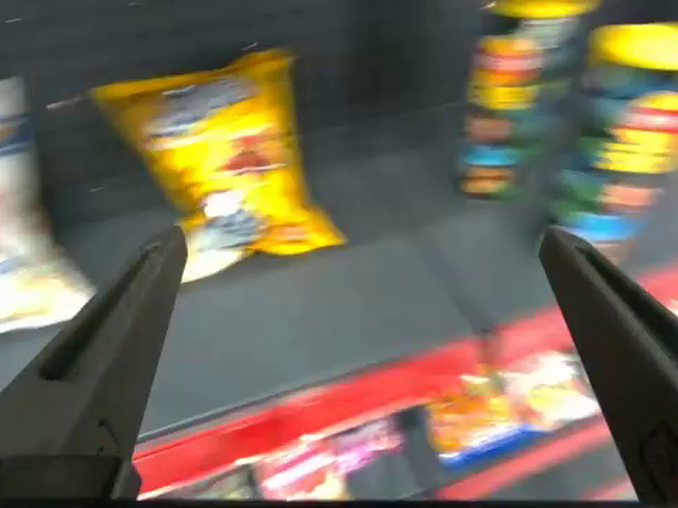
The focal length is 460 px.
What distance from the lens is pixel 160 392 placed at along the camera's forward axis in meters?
0.368

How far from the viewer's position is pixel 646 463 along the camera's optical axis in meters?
0.083

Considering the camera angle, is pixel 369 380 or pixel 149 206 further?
pixel 149 206

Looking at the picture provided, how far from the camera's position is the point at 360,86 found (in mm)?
543

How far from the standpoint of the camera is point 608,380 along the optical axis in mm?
95

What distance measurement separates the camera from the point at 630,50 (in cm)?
33.6

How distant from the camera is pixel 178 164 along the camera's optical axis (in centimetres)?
42.5

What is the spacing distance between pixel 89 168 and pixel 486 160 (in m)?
0.432

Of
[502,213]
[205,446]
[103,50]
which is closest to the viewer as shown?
[205,446]

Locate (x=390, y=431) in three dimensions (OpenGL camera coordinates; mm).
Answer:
(84, -293, -754)

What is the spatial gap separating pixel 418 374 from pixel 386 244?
0.148m

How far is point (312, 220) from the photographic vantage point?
46.7 cm

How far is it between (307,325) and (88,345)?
13.17 inches

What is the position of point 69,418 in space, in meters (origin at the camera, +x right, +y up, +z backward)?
(-0.042, -0.026, -0.070)

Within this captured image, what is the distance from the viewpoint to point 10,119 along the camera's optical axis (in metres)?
0.416

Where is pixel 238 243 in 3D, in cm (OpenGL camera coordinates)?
(-9.8, 1.0, -44.1)

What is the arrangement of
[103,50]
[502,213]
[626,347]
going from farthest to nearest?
[502,213]
[103,50]
[626,347]

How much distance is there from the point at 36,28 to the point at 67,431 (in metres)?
0.457

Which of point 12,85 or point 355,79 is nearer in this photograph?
point 12,85

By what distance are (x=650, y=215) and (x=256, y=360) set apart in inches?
17.49

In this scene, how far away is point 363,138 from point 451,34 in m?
0.156

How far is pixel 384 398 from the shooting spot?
0.392 metres

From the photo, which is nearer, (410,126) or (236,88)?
(236,88)
